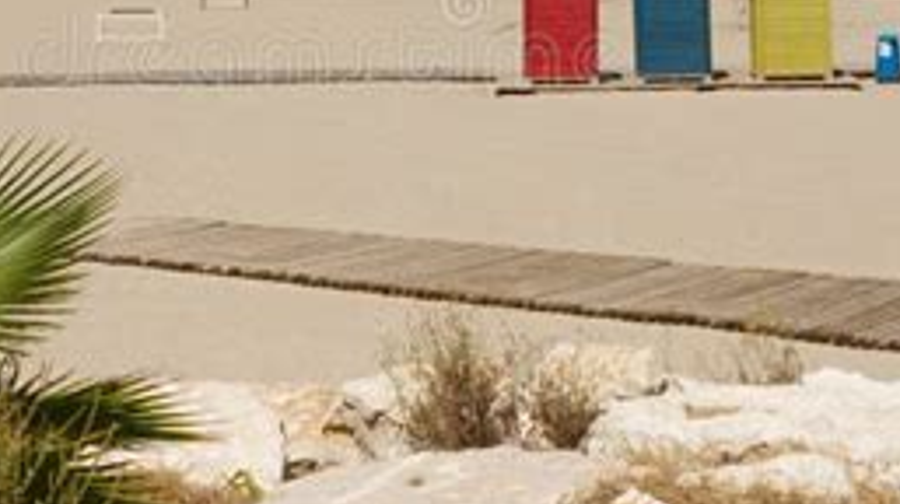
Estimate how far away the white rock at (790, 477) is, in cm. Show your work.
Endpoints: (709, 471), (854, 484)
True span ~ 37.1 cm
Span in pixels = sqrt((854 - 709)**2 + (484 - 471)**2) = 146 px
Focal length ~ 1840 px
Depth = focal length * true span / span in pixels = 1840 * 37.1 / 146 = 467.6 cm
